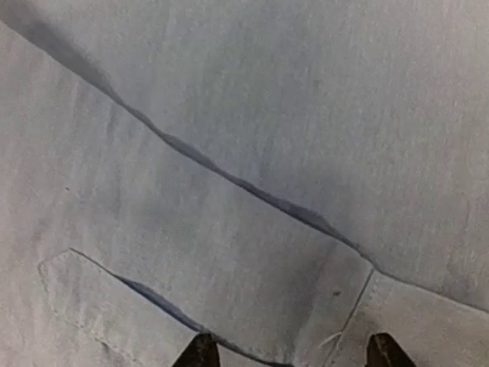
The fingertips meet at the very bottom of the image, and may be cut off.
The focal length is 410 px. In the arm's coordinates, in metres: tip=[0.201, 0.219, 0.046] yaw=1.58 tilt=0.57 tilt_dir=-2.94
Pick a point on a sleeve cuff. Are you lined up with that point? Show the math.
Sleeve cuff: at (426, 321)
Spot straight below the gripper: (303, 323)
Gap right in the image: about 0.039 m
Gap up in the image: about -0.001 m
Image right, in the arm's axes = (cos(yaw), sin(yaw)) = (cos(1.58), sin(1.58)) = (-0.009, 1.000)
Image up, in the arm's axes = (-sin(yaw), cos(yaw)) = (-1.000, -0.009)
Move = gap right * image right + gap up * image up = 0.039 * (-0.009, 1.000) + (-0.001) * (-1.000, -0.009) = (0.001, 0.039) m
Goal = tip + move = (0.201, 0.219) + (0.001, 0.039) = (0.202, 0.258) m
Distance to move = sqrt(0.001^2 + 0.039^2) = 0.039 m
Lined up (within 0.02 m)? 0.039 >= 0.02, so no
